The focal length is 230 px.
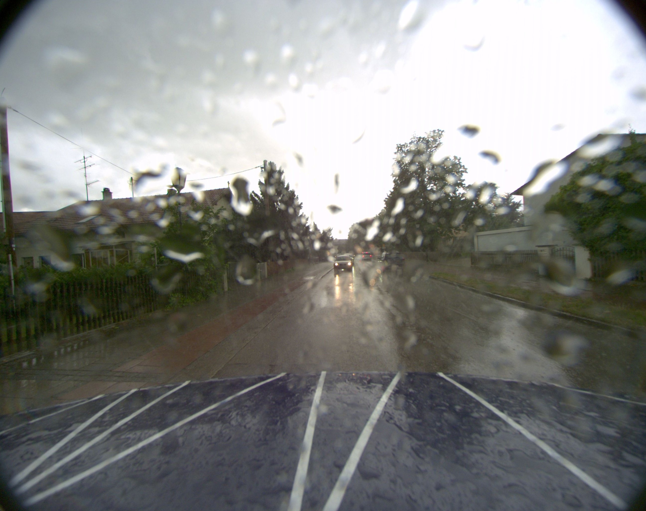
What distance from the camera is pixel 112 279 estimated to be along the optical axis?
7195 mm

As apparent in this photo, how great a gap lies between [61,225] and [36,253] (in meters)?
2.64

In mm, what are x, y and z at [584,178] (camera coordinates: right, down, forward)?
(9776, -2994, 8519)

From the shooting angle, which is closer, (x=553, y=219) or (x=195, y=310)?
(x=195, y=310)

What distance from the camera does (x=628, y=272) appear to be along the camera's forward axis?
23.4ft

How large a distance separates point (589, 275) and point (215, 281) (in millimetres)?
13842

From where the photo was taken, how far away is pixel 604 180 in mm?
7603

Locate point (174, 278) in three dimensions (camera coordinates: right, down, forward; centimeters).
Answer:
(-449, 62, 681)

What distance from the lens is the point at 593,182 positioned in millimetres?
7965

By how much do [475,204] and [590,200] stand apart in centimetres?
1832

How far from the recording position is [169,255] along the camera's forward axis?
7170 mm

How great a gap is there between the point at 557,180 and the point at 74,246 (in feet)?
132

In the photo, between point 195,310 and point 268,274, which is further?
point 268,274

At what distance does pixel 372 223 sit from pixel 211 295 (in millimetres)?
56692

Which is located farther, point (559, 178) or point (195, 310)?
point (559, 178)

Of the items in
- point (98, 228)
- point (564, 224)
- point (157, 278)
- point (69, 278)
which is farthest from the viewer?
point (98, 228)

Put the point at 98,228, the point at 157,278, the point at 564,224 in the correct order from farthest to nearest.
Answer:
1. the point at 98,228
2. the point at 564,224
3. the point at 157,278

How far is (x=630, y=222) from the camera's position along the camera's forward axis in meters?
7.29

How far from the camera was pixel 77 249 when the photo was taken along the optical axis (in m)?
15.8

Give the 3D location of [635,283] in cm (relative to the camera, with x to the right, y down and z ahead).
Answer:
(961, 78, 700)

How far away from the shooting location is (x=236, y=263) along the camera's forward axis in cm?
1484

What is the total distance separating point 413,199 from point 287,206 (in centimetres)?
1647

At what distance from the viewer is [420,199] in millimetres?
28887
